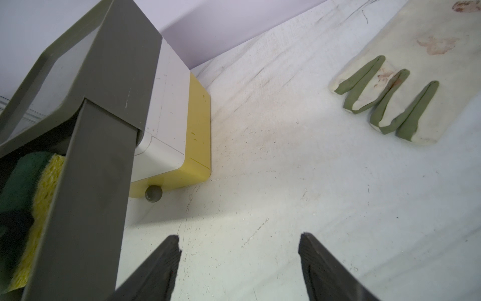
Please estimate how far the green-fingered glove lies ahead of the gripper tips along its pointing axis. 0.186 m
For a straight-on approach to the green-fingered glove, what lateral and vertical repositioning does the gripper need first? 0.240 m right; 0.070 m up
